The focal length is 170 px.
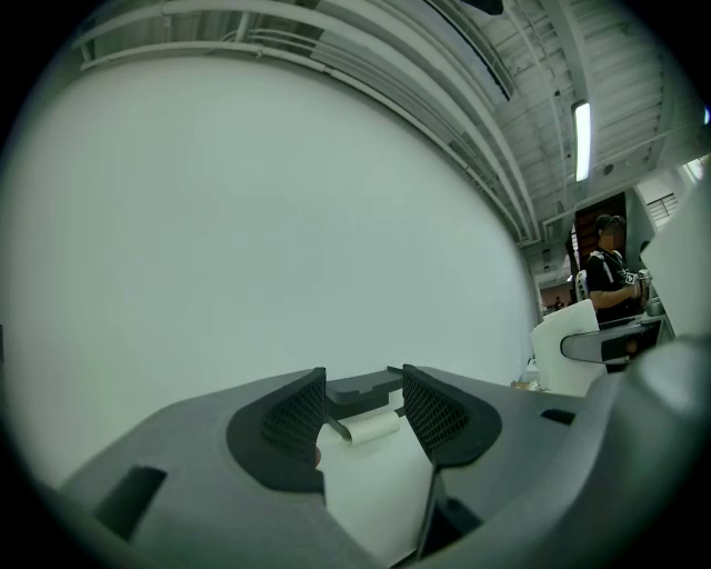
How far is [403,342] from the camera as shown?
0.425 m

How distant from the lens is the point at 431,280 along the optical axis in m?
0.560

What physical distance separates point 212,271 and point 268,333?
0.155m

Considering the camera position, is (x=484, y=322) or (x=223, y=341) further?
(x=484, y=322)

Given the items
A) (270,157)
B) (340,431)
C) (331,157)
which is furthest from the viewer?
(331,157)

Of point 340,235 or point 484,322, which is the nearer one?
point 340,235

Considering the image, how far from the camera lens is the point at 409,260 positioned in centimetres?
52.2

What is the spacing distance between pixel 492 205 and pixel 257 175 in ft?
8.384

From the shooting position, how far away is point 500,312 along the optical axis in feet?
3.150

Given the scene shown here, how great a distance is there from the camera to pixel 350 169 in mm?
504

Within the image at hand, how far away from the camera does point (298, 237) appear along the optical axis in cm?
35.1

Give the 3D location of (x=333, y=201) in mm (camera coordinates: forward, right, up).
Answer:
(430, -66, 228)

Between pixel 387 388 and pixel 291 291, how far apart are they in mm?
250

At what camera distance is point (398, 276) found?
1.557 feet

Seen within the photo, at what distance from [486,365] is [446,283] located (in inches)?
21.09

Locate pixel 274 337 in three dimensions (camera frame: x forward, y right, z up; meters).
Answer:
(0.277, -0.149, -0.096)

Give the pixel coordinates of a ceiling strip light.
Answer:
(581, 138)

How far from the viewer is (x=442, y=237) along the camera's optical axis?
0.696m
